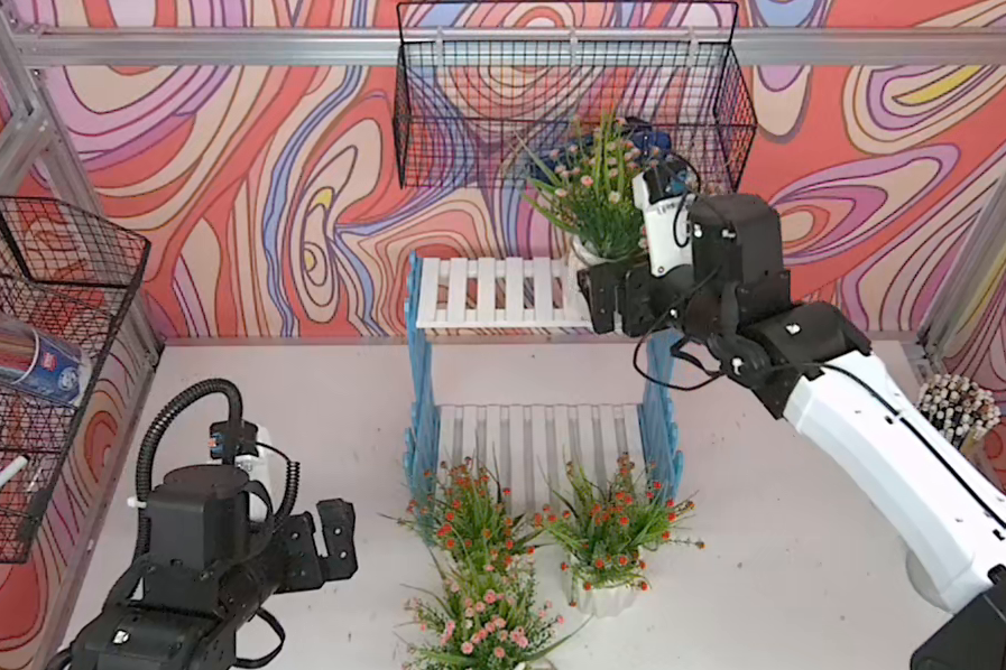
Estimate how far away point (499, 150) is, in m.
1.035
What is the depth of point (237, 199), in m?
1.080
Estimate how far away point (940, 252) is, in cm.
116.2
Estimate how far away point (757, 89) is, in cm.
98.4
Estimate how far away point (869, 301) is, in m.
1.228
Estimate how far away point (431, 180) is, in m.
1.067
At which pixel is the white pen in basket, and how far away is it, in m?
(19, 464), 0.763 m
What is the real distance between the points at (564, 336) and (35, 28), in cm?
76.1
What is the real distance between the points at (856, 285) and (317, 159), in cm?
78.3
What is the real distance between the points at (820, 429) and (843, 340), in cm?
7.4
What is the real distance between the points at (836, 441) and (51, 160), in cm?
95.0
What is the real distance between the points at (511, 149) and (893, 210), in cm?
52.3
